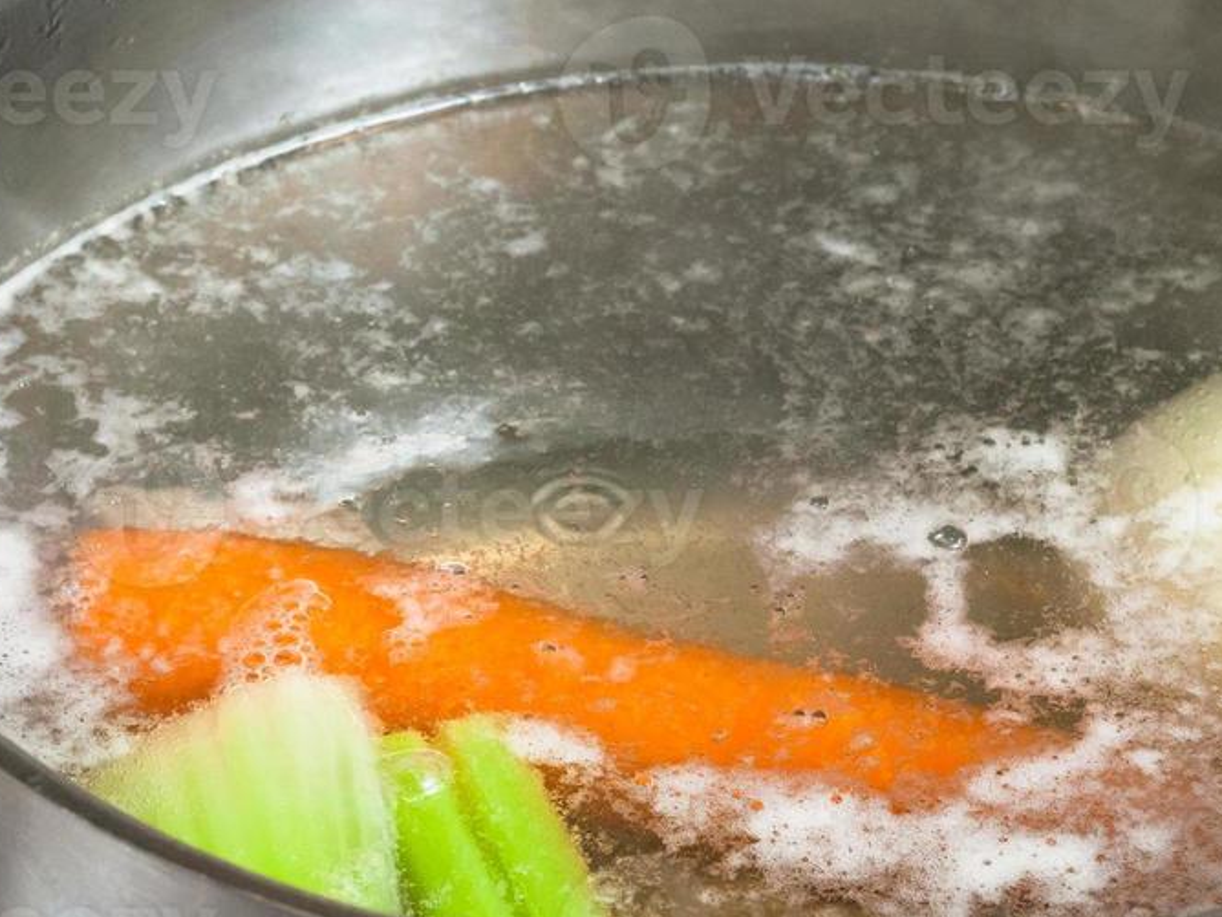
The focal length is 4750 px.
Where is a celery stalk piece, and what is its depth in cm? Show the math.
Pixel: (273, 787)
Edges: (138, 744), (394, 828)
Apparent span = sqrt((394 - 138)^2 + (828 - 744)^2) = 269 px
True span: about 2.9 cm
Depth = focal length * true span / apparent span = 4750 * 2.9 / 269 = 51.2 cm
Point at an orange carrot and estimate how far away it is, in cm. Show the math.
Pixel: (493, 659)
Edges: (74, 579), (1050, 742)
Apparent span = sqrt((1050 - 74)^2 + (742 - 579)^2) = 990 px
True span: about 11.7 cm
Depth = focal length * true span / apparent span = 4750 * 11.7 / 990 = 56.1 cm
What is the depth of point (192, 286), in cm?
62.8
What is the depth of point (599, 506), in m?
0.596
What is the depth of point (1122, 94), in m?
0.653
